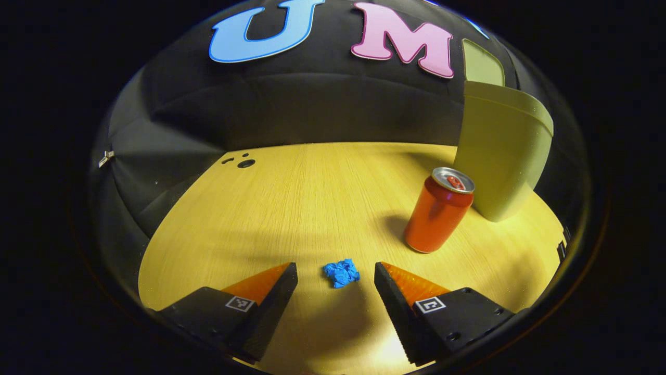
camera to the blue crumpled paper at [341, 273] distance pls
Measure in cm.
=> About 15.9 centimetres.
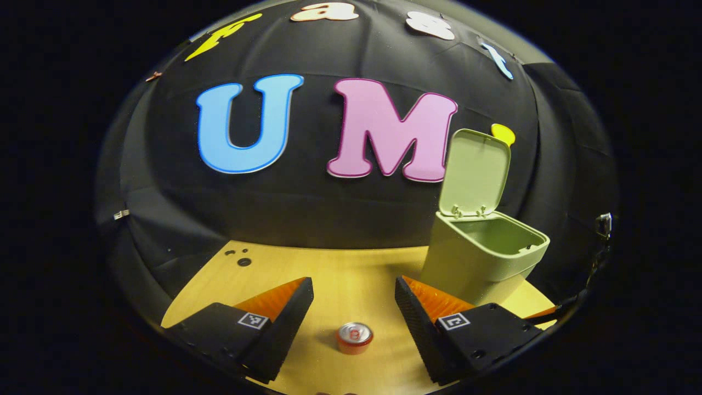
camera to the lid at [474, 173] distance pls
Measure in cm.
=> About 29.9 centimetres.
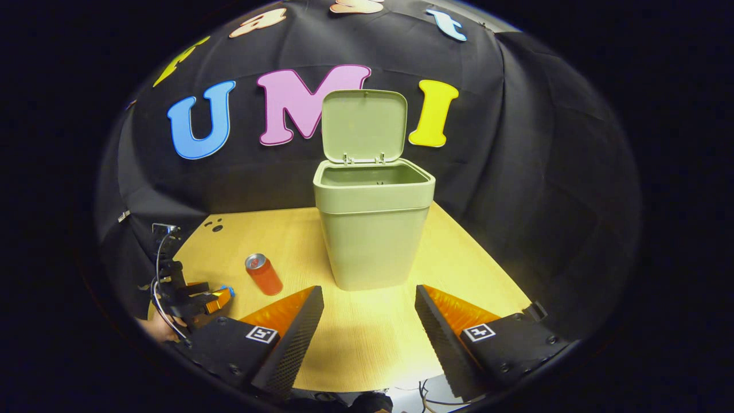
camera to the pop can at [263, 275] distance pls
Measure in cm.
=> About 33.6 centimetres.
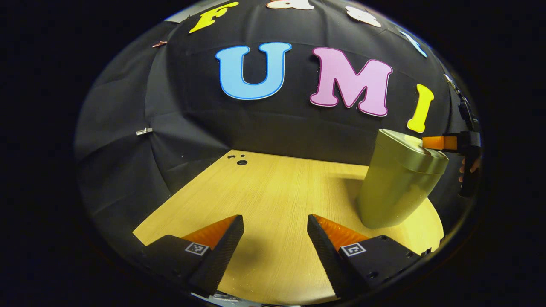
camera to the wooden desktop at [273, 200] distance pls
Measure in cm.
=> About 44.1 centimetres.
